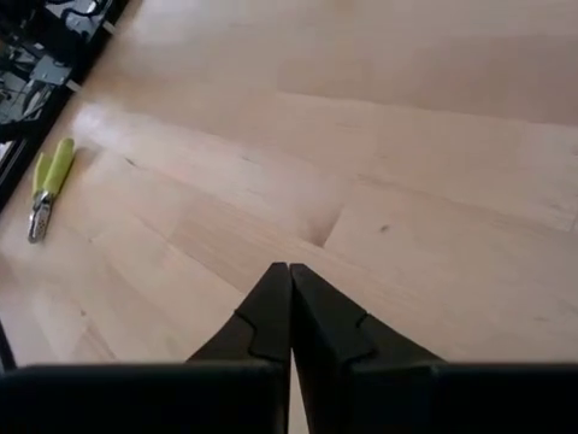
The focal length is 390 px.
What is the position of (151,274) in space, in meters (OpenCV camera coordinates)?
(-0.109, 0.045, 0.300)

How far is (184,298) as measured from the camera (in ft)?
0.880

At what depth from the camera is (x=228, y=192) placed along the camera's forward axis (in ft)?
0.940

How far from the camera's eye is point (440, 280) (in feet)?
0.602

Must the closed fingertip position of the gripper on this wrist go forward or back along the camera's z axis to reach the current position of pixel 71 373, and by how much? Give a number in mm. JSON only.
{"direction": "back", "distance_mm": 77}

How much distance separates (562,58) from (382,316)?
0.148 m

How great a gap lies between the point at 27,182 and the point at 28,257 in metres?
0.160

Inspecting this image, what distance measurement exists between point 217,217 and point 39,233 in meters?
0.287

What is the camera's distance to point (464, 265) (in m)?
0.181

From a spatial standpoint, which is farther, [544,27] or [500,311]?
[544,27]

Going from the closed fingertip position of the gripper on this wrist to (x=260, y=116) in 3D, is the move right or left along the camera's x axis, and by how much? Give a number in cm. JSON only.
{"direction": "left", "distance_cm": 2.3}

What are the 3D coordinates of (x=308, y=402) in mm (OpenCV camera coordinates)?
(4, 40, 85)

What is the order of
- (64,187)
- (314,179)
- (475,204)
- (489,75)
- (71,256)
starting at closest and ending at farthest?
(475,204) → (489,75) → (314,179) → (71,256) → (64,187)

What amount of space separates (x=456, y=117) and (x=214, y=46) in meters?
0.265

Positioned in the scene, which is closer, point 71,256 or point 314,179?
point 314,179

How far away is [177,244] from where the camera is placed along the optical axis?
296 millimetres

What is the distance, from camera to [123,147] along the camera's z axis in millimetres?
411

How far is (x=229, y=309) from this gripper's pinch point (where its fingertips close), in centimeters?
14.5

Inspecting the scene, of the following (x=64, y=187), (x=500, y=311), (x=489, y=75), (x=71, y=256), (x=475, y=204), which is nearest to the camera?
(x=500, y=311)

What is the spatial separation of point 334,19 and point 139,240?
9.31 inches

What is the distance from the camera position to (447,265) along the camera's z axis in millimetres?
184

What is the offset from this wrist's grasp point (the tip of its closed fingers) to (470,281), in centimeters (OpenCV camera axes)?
(7.7, 1.0, 6.7)

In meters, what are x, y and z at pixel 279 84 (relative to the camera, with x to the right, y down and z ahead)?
(-0.008, -0.102, 0.303)

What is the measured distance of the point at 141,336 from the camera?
0.278 meters

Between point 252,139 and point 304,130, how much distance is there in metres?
0.046

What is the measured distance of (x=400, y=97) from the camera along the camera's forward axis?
0.774 ft

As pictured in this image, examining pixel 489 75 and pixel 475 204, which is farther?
pixel 489 75
